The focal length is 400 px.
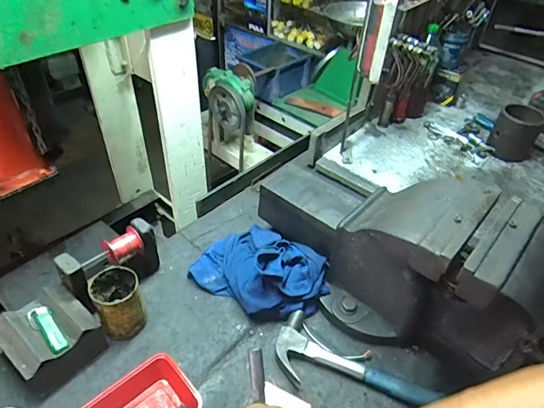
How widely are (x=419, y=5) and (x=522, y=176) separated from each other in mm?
535

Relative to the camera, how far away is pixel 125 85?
1085mm

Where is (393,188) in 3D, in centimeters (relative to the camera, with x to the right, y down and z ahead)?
(31.1, -4.1, 103.0)

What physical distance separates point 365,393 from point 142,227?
1.552 ft

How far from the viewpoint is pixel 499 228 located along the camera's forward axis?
0.571 meters

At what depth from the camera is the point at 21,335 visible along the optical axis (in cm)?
61.6

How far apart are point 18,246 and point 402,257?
1.179 metres

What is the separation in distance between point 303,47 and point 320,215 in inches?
45.21

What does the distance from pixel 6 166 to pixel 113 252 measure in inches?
11.72

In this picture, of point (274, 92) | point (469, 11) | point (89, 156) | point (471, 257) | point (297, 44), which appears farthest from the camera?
point (89, 156)

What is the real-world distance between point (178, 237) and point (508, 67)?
1.447 m

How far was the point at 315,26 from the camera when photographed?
1.798 metres

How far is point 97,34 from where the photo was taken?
664 mm

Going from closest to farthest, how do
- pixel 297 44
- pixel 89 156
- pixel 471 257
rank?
pixel 471 257 → pixel 297 44 → pixel 89 156

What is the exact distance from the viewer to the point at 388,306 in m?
0.719

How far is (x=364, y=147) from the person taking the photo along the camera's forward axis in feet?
3.778

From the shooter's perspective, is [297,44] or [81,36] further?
[297,44]

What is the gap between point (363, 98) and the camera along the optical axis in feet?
3.740

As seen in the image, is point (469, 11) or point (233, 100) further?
point (469, 11)

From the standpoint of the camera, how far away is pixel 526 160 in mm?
1136

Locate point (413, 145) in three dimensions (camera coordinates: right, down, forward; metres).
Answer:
(0.412, -0.171, 1.167)

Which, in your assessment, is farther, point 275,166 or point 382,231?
point 275,166

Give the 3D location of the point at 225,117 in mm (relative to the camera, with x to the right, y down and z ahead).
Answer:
(-133, -250, 1160)
